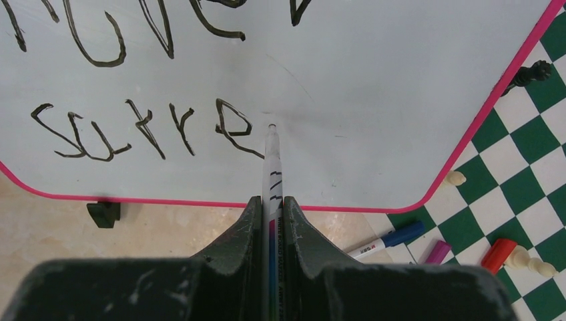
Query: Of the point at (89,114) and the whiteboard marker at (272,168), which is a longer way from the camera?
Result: point at (89,114)
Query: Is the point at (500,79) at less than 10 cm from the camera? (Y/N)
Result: N
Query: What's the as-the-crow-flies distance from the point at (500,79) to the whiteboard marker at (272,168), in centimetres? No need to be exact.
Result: 14
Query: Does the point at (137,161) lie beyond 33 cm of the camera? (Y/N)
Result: N
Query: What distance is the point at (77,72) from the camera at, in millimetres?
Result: 166
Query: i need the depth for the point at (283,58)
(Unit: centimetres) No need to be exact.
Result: 16
